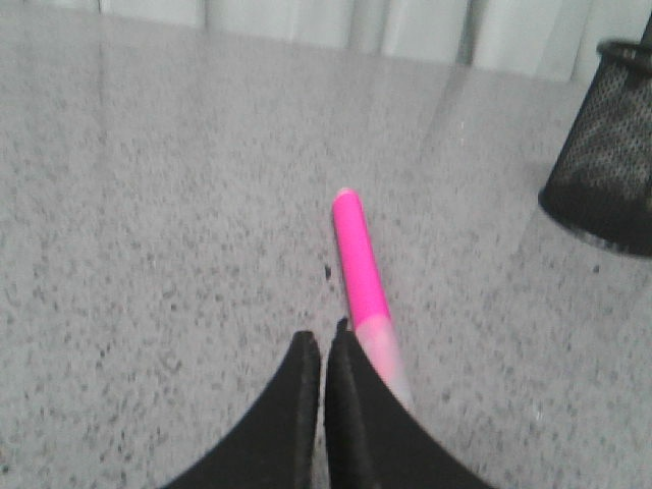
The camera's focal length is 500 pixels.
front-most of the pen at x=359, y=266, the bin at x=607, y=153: pen
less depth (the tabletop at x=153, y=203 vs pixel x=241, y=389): pixel x=241, y=389
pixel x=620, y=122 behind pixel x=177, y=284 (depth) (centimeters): 6.3
